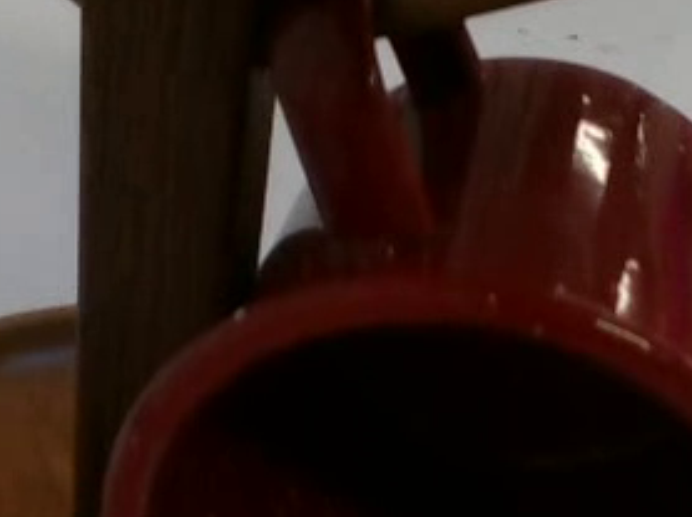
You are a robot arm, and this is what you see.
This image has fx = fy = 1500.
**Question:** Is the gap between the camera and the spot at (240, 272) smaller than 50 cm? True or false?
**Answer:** True.

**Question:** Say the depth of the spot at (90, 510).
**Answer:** About 26.2 cm.

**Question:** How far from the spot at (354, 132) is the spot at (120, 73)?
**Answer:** About 3.2 cm.

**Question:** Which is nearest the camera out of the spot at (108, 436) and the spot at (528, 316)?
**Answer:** The spot at (528, 316).

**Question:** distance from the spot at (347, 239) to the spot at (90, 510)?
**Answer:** About 8.7 cm.

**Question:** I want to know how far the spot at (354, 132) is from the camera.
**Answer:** About 19.6 cm.

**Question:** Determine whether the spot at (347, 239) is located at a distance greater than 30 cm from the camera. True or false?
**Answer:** False.

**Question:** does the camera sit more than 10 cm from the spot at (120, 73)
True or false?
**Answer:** True.

